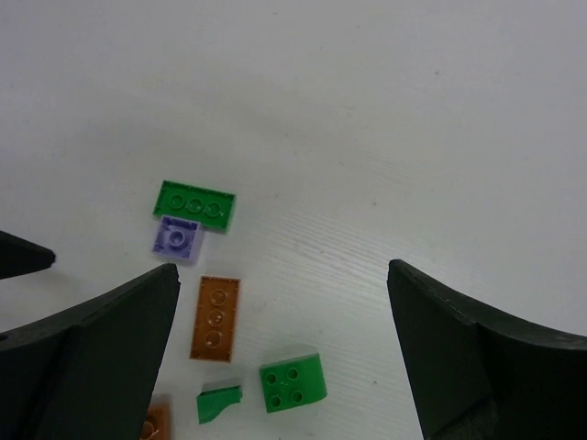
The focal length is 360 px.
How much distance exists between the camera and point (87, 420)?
3.28 inches

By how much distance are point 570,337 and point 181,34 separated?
39.5cm

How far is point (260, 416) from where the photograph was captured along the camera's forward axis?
27.7 centimetres

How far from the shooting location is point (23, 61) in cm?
34.5

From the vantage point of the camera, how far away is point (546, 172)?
337mm

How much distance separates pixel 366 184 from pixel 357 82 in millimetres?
107

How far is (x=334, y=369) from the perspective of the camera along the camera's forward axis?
0.944 feet

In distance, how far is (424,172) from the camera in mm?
332

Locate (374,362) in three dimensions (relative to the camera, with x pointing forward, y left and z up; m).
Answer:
(0.290, -0.064, -0.112)

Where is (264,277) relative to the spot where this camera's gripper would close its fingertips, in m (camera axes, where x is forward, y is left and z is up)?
(0.154, 0.020, -0.026)

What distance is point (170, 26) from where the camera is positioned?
1.185 feet

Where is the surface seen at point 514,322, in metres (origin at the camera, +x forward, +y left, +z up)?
(0.083, -0.051, -0.023)

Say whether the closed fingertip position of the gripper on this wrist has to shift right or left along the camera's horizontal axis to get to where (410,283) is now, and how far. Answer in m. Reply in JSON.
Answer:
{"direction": "right", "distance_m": 0.043}

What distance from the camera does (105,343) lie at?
91 millimetres

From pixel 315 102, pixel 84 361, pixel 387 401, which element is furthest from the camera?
pixel 315 102

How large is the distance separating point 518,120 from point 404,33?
14.3 centimetres

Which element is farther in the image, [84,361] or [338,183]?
[338,183]

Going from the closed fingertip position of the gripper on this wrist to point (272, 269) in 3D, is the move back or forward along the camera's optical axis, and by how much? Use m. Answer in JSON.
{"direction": "forward", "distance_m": 0.156}

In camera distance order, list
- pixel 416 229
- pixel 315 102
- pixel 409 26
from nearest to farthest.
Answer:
1. pixel 416 229
2. pixel 315 102
3. pixel 409 26

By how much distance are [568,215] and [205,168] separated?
332 millimetres

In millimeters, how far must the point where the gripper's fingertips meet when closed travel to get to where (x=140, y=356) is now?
61

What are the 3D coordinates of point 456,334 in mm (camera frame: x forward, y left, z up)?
(86, -38, -27)

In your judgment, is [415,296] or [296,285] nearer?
[415,296]

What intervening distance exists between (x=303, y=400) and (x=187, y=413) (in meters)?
0.091

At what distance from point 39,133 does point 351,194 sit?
28.9 cm

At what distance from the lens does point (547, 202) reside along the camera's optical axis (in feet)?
1.082

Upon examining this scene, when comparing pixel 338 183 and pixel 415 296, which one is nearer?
pixel 415 296
